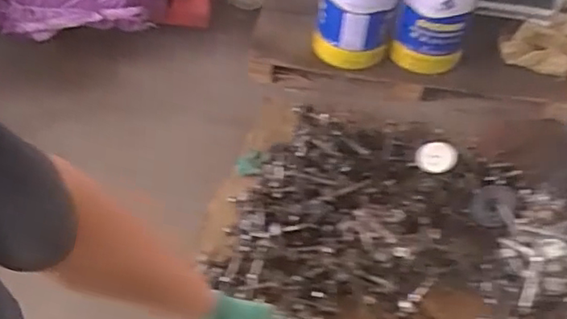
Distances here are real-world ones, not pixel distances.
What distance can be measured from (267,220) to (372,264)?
0.287 meters

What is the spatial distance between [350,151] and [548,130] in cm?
54.0

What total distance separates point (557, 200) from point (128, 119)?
142.4cm

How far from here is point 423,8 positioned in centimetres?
186.7

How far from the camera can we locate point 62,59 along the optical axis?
212.6 cm

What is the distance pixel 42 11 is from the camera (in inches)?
79.06

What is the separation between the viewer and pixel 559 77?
6.631ft

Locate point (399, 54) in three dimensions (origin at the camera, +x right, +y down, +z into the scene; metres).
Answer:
(0.392, -0.354, 2.008)

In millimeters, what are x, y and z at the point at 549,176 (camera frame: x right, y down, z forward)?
(681, 42, 1526)

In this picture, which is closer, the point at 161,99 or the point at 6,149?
the point at 6,149

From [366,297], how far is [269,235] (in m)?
0.280

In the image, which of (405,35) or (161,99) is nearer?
(405,35)

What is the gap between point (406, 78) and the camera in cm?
207.3

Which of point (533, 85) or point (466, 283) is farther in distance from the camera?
point (533, 85)

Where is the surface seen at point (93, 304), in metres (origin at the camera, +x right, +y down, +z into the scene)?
(-0.424, 0.324, 1.328)

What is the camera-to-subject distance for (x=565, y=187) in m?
1.465

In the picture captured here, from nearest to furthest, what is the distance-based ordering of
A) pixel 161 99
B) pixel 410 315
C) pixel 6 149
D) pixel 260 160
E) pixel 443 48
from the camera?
pixel 6 149 < pixel 410 315 < pixel 260 160 < pixel 443 48 < pixel 161 99

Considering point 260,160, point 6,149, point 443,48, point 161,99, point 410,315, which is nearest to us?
point 6,149

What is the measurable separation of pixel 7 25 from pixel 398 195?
4.729 ft

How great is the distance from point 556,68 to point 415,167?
69.7 cm

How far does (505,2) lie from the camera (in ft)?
6.817

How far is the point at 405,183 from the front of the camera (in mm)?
1724

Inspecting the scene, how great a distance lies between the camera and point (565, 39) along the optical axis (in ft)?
6.693
